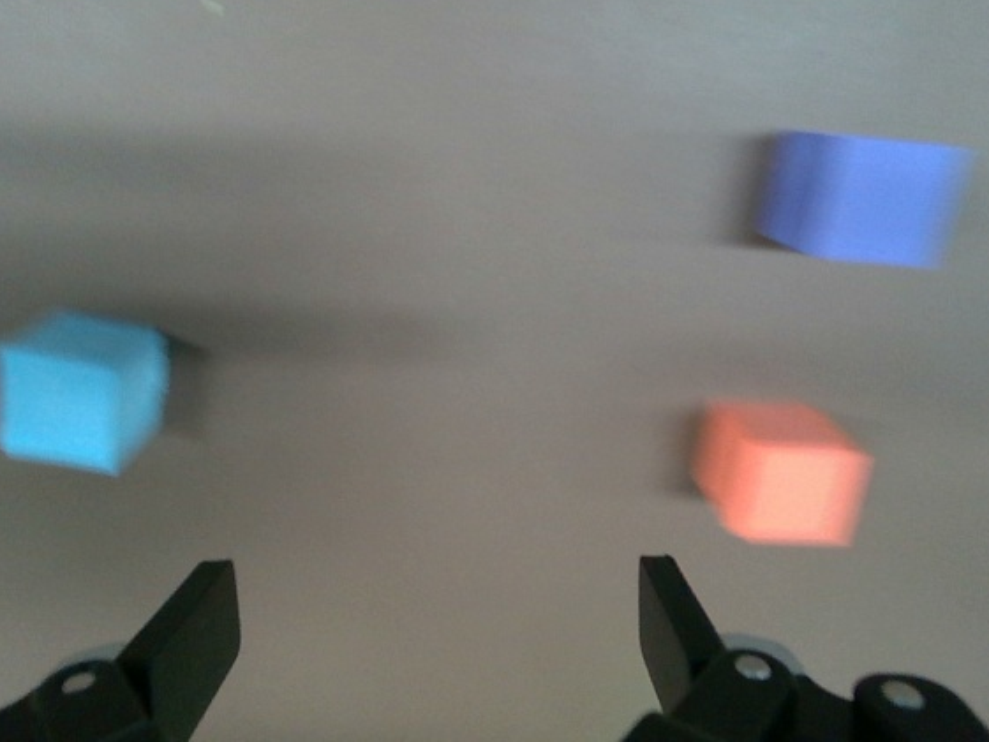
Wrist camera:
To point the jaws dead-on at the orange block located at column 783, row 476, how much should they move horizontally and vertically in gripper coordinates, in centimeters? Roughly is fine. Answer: 18 centimeters right, 5 centimeters down
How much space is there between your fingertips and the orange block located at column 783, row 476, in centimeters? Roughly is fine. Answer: 28 centimeters
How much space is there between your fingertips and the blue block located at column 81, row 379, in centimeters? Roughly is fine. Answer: 28 centimeters
